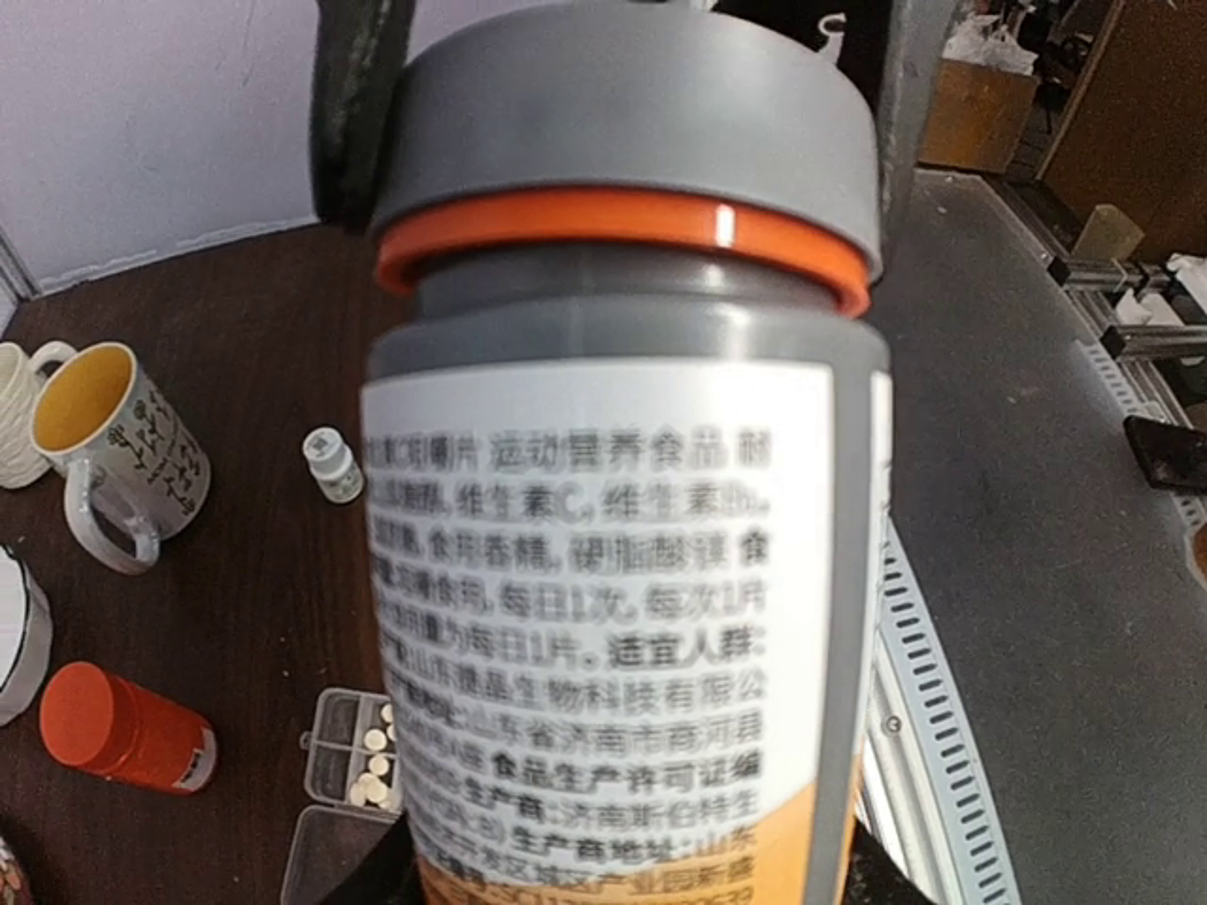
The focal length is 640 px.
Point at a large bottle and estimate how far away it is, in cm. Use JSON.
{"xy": [627, 410], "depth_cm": 3.9}
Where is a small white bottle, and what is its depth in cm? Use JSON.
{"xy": [329, 457], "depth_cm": 36.1}
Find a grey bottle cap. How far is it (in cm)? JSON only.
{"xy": [634, 95], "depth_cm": 4.1}
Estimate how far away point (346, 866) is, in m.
0.274
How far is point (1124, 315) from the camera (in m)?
0.580
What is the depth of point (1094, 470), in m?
0.450
